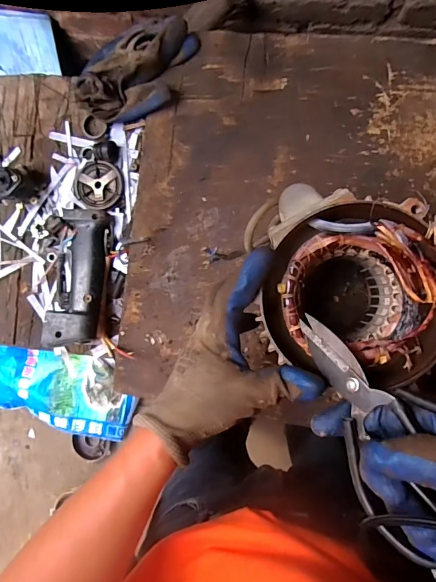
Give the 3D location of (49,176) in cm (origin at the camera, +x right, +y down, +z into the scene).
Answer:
(-23.0, -15.6, 53.0)

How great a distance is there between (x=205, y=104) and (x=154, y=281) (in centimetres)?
23.6

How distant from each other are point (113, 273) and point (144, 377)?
0.14m

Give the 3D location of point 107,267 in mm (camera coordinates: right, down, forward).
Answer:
(-145, -31, 507)

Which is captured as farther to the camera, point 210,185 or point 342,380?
point 210,185

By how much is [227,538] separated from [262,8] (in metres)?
0.79

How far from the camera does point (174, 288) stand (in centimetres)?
50.1

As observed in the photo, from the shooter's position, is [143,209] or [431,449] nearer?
[431,449]

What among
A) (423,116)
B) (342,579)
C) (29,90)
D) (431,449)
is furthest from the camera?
(29,90)

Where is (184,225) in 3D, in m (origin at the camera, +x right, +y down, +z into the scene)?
(-0.043, -0.084, 0.499)

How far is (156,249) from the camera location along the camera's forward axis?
50.4 centimetres

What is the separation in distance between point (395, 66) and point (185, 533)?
0.56 meters

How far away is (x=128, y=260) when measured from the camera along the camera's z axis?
0.51 meters

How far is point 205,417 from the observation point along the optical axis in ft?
1.02

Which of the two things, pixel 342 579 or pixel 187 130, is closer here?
pixel 342 579

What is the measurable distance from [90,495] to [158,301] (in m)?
0.25

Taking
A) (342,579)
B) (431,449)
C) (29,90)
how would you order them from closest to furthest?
(431,449) < (342,579) < (29,90)

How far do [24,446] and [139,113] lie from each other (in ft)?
4.52

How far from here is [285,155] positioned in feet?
1.59

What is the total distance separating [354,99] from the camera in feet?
1.54

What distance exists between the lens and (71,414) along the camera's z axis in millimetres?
1299

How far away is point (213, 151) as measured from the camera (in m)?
0.50

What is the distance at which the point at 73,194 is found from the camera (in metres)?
0.52
